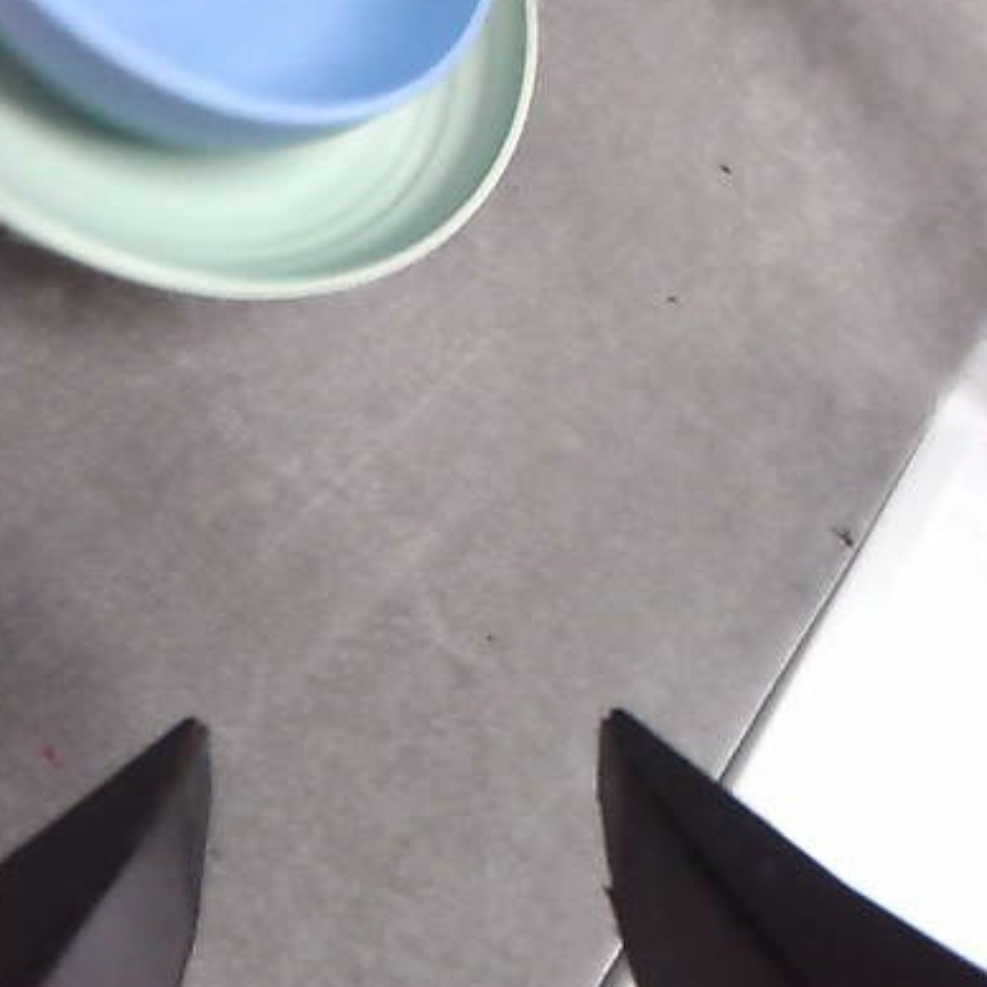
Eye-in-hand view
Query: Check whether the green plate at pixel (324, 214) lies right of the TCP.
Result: no
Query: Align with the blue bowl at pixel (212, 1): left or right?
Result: Left, judging by the image.
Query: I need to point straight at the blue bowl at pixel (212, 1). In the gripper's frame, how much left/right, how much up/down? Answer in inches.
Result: It's 2.4 inches left and 3.2 inches up.
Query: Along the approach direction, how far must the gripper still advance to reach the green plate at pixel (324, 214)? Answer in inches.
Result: The green plate at pixel (324, 214): 10.2 inches.
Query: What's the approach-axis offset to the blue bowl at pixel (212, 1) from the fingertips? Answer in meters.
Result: 0.281 meters more.
